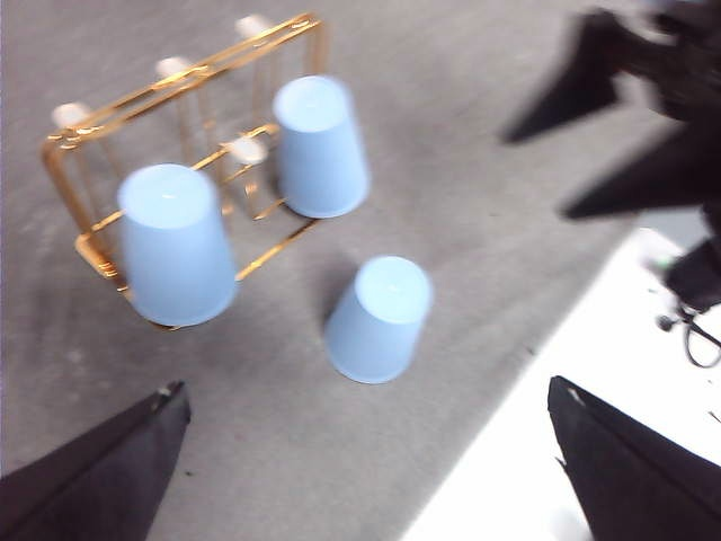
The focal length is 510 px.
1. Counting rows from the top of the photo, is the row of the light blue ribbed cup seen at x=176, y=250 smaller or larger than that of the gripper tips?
smaller
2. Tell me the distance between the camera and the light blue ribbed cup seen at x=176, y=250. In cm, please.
34.3 cm
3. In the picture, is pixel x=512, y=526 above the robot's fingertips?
no
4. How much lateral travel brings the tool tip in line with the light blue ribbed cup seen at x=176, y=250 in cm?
left by 13.0 cm
